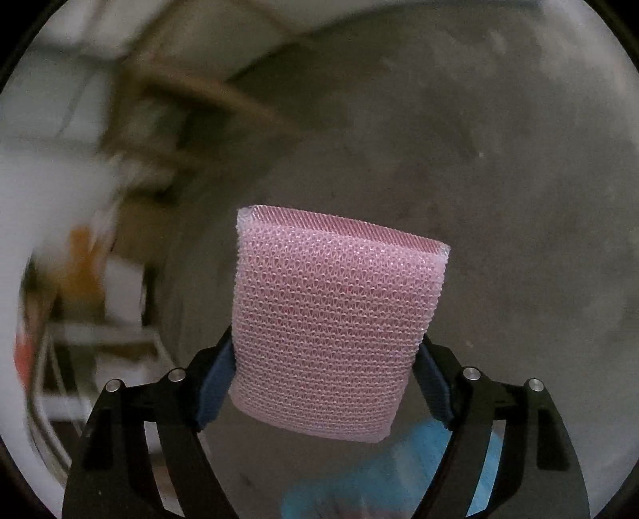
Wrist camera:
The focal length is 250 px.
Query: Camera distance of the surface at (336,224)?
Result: 12.7 cm
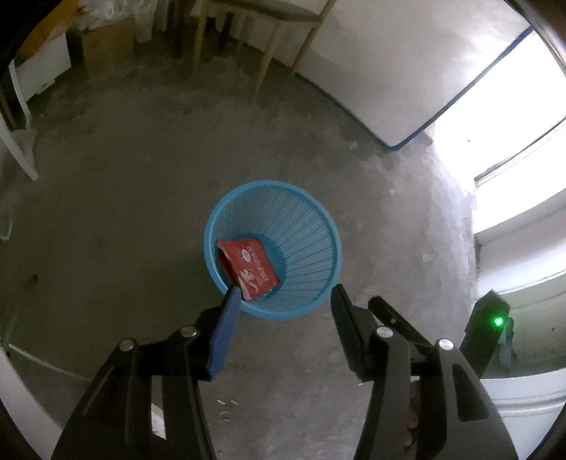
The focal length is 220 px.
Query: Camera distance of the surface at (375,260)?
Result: 73.7 cm
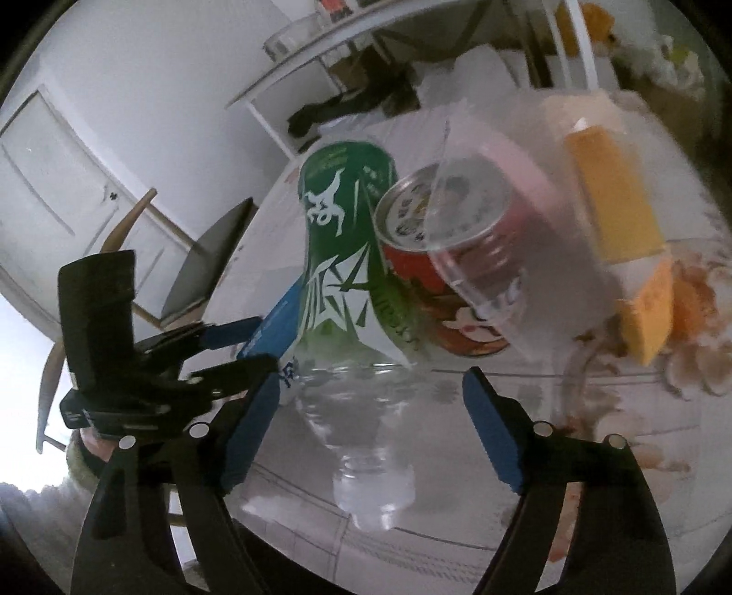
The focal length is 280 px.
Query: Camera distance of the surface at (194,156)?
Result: 112.2 cm
